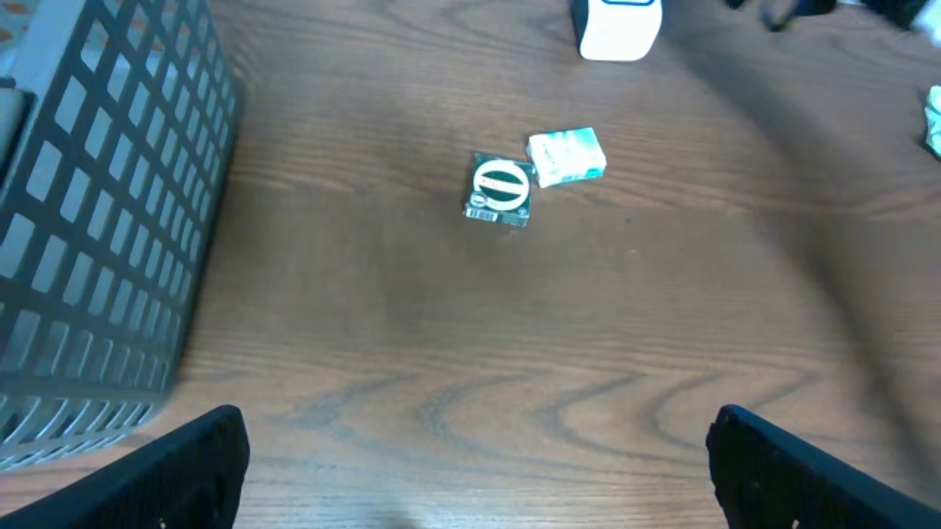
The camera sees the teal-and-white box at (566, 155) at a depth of 0.493 metres.
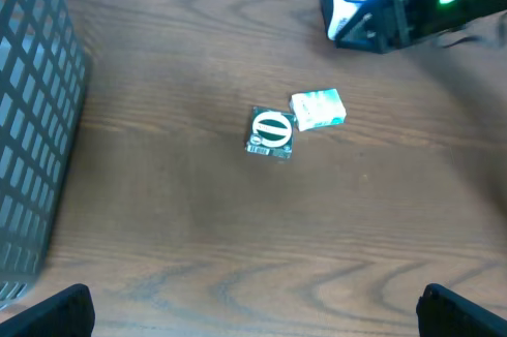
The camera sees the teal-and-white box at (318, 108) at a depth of 0.493 metres.
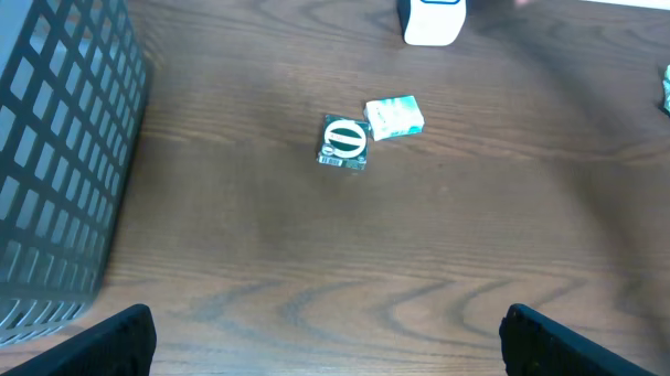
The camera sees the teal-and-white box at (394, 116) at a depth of 0.493 metres.
